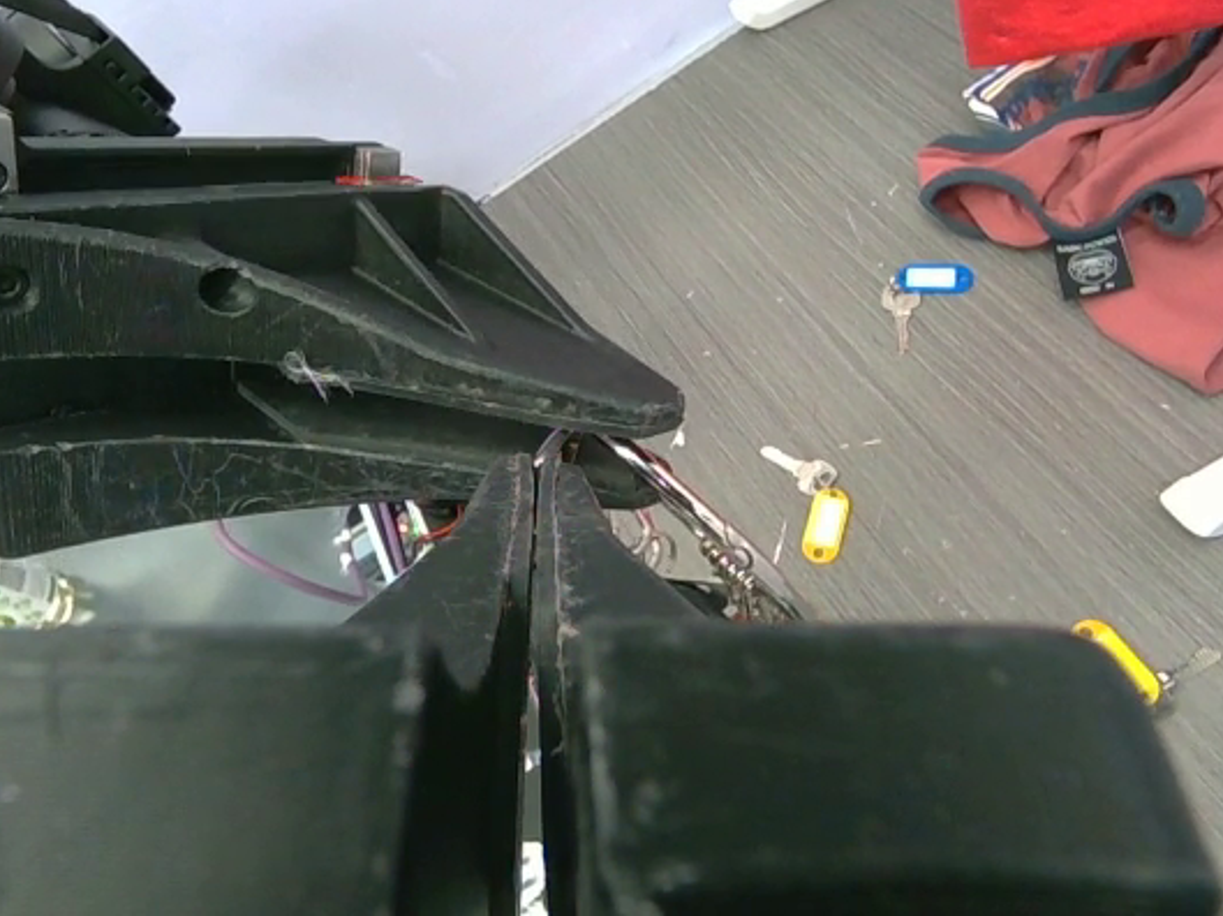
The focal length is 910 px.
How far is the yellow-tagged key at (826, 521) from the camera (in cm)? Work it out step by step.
Actual span ≈ 4.7 cm
Endpoints: (816, 564), (834, 490)
Span in the image = √((834 - 816)² + (564 - 490)²) = 76 px
Distance = focal length × actual span / span in the image = 910 × 4.7 / 76 = 56.3 cm
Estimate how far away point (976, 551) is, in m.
0.523
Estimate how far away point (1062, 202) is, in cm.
56.8
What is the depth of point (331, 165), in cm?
20.1
